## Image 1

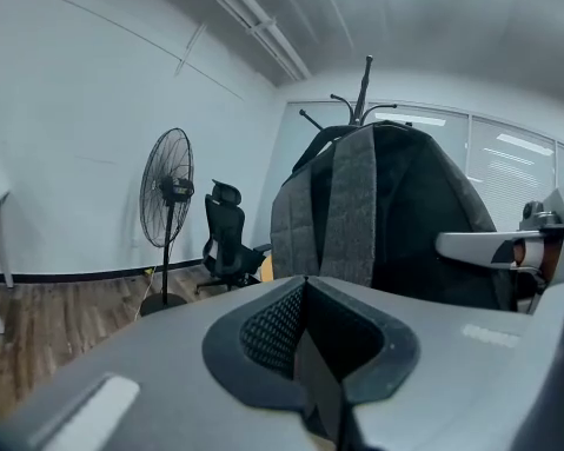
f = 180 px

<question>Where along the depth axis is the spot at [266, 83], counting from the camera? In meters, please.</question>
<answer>I'd estimate 1.94 m.</answer>
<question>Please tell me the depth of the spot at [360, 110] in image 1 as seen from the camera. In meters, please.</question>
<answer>The spot at [360, 110] in image 1 sits about 0.49 m away.</answer>
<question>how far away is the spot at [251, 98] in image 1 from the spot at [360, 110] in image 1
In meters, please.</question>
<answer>I'd say 1.92 m.</answer>
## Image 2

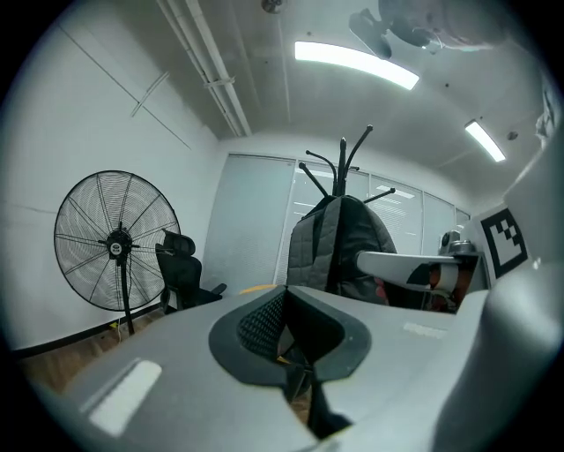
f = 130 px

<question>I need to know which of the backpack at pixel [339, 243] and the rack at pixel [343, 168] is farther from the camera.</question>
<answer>My answer is the rack.</answer>
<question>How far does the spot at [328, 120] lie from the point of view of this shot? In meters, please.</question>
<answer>Maybe 1.79 m.</answer>
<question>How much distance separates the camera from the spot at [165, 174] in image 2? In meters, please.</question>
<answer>That's 1.10 m.</answer>
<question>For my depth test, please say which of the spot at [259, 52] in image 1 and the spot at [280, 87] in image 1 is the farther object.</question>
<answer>That would be the spot at [280, 87] in image 1.</answer>
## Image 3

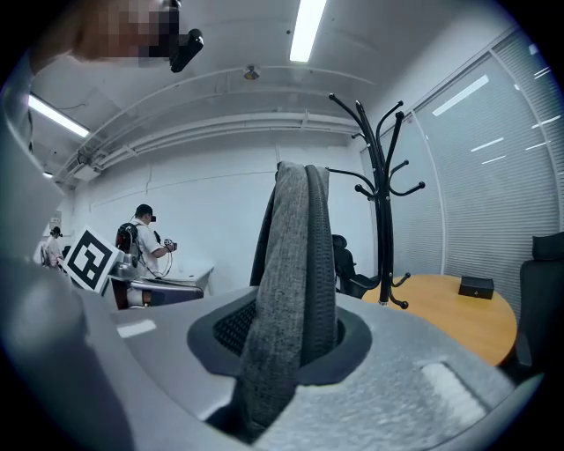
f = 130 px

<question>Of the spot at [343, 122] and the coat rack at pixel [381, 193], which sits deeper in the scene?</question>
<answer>The spot at [343, 122] is deeper.</answer>
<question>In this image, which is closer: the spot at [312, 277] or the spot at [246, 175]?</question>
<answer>That would be the spot at [312, 277].</answer>
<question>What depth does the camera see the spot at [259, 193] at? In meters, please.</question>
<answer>It's about 1.95 m away.</answer>
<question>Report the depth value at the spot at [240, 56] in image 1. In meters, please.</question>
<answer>About 1.49 m.</answer>
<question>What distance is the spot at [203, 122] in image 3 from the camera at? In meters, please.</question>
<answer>The spot at [203, 122] in image 3 sits about 1.35 m away.</answer>
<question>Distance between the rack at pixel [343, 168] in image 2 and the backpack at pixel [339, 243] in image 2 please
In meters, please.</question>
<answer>Estimated: 0.32 m.</answer>
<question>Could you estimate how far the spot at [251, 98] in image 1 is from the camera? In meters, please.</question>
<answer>Roughly 1.85 m.</answer>
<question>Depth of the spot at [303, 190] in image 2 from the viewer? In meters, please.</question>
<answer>Approximately 1.73 m.</answer>
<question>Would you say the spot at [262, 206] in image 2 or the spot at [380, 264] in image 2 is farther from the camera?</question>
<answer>the spot at [262, 206] in image 2</answer>
